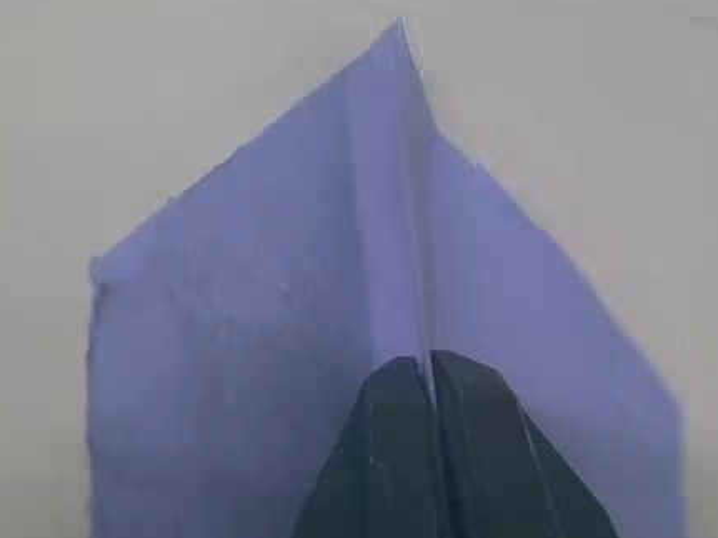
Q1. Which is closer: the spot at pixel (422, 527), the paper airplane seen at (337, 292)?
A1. the spot at pixel (422, 527)

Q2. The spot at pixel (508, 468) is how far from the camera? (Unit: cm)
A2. 6.6 cm

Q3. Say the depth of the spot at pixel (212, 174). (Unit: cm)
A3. 11.9 cm

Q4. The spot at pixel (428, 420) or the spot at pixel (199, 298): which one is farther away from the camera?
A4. the spot at pixel (199, 298)

